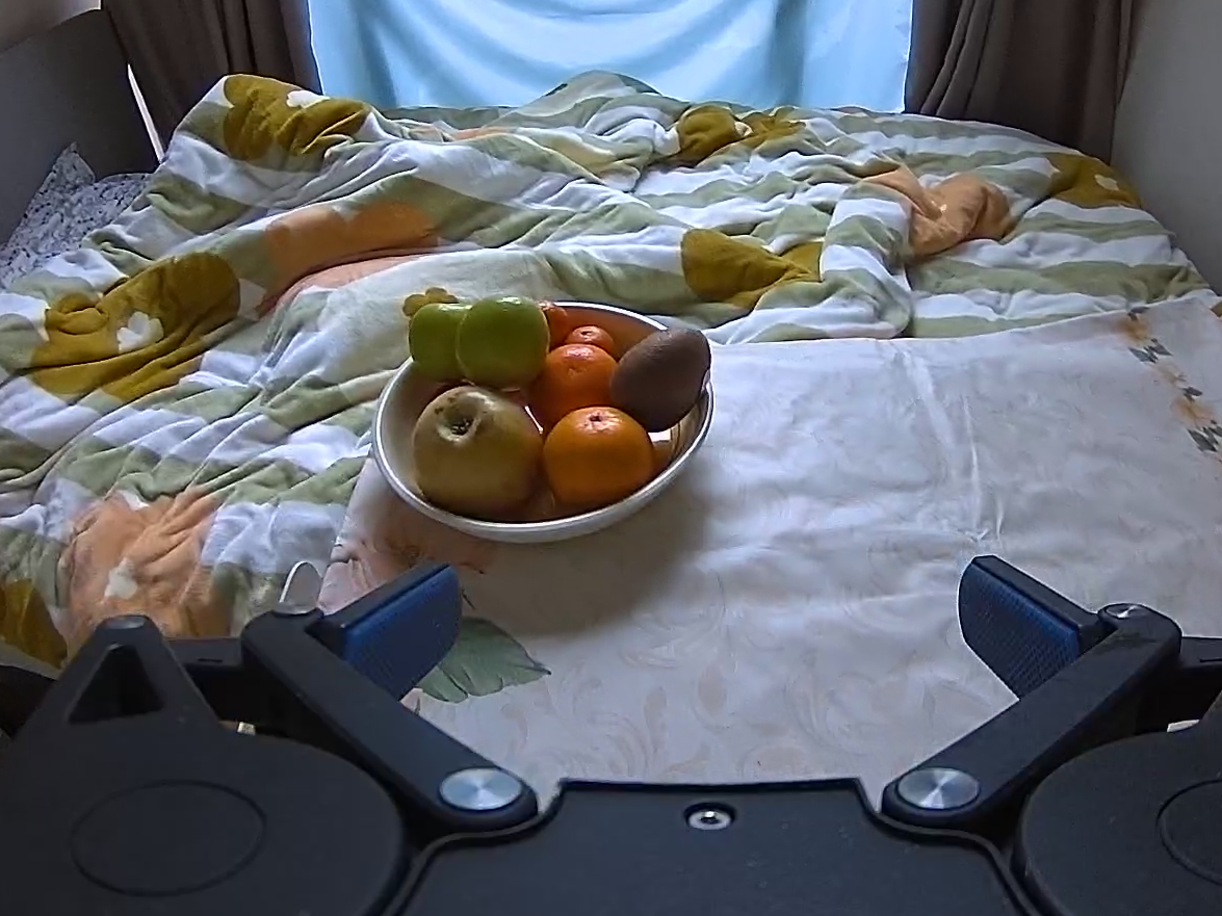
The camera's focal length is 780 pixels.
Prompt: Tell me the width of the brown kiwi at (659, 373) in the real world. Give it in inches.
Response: 1.7 inches

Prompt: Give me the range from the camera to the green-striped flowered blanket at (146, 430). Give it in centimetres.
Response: 69.0 centimetres

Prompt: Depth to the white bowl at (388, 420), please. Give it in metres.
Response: 0.415 metres

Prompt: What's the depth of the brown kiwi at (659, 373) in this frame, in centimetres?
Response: 40.3 centimetres

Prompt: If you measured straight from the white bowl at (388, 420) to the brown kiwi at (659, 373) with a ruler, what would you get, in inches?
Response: 6.3 inches

